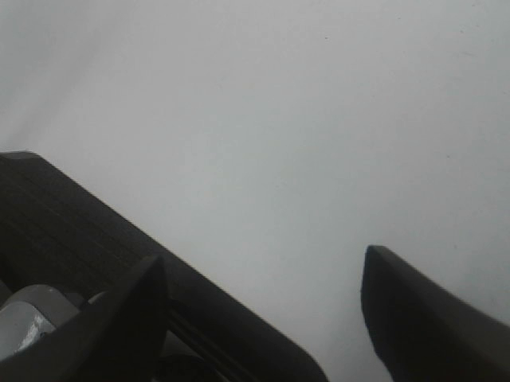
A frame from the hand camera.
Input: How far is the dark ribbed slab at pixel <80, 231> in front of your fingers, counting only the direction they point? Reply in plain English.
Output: 7.2 in ahead.
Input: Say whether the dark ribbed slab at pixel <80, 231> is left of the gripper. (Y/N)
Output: Y.
